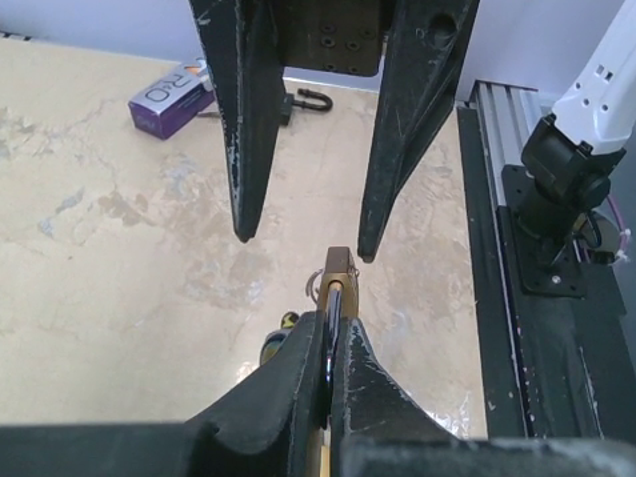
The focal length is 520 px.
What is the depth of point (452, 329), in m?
0.519
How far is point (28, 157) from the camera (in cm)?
59.0
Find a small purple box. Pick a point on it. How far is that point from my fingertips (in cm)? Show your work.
Where the fingertips would meet: at (331, 327), depth ≈ 14.8 cm
Small purple box: at (172, 100), depth ≈ 62.5 cm
Forward = object depth - fingertip depth = 62.5 - 14.8 = 47.7 cm
Right of the fingertips ≈ -21.9 cm
Down from the fingertips ≈ -19.5 cm
Straight-line distance = √(forward² + right² + down²) = √(47.7² + (-21.9)² + (-19.5)²) = 56.0 cm
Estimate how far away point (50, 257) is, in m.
0.509
